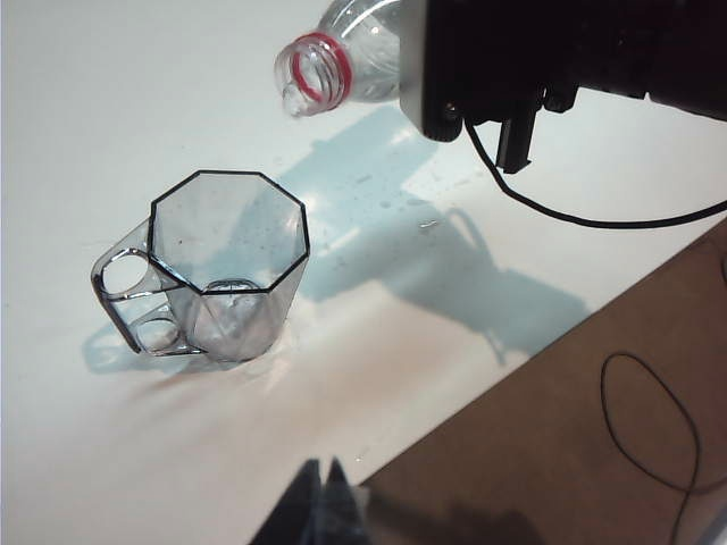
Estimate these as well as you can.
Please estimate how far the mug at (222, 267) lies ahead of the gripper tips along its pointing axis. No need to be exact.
25 cm along the approach axis.
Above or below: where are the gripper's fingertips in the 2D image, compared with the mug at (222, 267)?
In the 2D image, the gripper's fingertips are below the mug at (222, 267).
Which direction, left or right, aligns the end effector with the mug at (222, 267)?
Confirmed: left.
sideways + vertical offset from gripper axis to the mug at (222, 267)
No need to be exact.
It's 10 cm to the left and 9 cm down in the gripper's frame.
